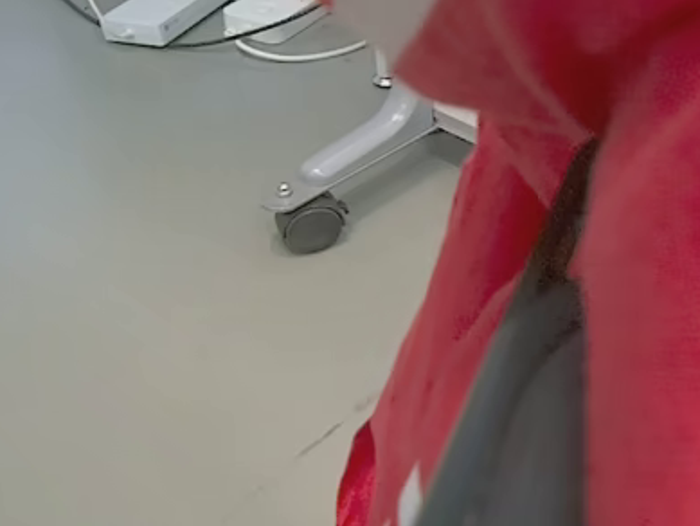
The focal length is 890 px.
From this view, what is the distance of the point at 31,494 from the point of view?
0.759 meters

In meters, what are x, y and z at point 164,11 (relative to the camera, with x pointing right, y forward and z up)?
(-0.247, 1.297, 0.343)

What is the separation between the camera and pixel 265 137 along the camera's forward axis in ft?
3.553

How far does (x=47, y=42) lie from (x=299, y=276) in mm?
619

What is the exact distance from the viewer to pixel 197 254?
94.0cm

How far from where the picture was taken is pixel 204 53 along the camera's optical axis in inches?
49.28

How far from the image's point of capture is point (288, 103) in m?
1.142

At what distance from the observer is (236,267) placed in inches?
36.22

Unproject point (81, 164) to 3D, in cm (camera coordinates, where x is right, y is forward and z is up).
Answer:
(-27.7, 107.9, 11.1)

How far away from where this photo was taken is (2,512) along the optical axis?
29.61 inches

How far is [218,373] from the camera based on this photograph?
0.819m

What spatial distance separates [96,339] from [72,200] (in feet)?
0.698

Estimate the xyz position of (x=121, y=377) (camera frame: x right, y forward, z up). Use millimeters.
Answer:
(-176, 835, -88)

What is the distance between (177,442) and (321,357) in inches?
4.85

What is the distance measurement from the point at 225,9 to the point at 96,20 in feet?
0.551

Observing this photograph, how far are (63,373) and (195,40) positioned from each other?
57.6 centimetres

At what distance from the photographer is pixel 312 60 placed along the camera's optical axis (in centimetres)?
121.6
